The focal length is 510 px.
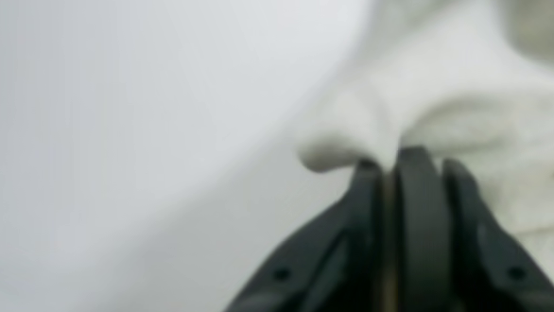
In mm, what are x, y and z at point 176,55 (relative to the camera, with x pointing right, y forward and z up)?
(-44, 268, 46)

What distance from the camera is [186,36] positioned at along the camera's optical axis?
0.27 metres

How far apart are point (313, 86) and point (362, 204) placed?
0.456 ft

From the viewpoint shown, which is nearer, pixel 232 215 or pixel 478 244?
pixel 478 244

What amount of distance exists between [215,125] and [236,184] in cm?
3.0

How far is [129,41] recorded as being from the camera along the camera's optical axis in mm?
281

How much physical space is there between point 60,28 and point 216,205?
124 mm

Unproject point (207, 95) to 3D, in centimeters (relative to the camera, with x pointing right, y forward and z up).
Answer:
(-3.0, 25.9, 2.7)

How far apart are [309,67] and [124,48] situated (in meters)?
0.10

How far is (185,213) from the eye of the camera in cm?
26.1

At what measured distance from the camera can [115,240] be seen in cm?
28.0

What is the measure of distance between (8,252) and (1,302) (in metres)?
0.03

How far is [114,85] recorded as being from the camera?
0.934 ft

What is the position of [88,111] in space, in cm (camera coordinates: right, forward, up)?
(-9.0, 29.2, 2.1)

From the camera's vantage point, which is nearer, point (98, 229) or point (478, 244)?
point (478, 244)

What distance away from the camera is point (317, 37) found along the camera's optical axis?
233 mm

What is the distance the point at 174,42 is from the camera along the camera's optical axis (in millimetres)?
269

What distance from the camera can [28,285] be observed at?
0.30 meters

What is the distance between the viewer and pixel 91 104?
0.29 meters

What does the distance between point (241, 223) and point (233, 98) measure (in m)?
0.06

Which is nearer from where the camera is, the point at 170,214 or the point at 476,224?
the point at 476,224
